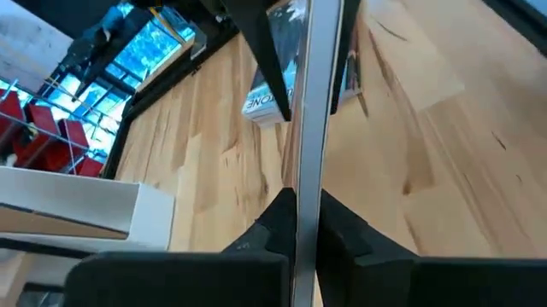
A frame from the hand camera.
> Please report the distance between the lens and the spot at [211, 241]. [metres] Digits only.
0.35
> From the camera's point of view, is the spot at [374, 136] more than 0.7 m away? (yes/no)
no
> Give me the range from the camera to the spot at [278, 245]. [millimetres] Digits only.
66
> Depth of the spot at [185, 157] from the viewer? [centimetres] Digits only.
49
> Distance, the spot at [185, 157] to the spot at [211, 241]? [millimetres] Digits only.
191
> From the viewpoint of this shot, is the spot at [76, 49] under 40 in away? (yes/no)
no
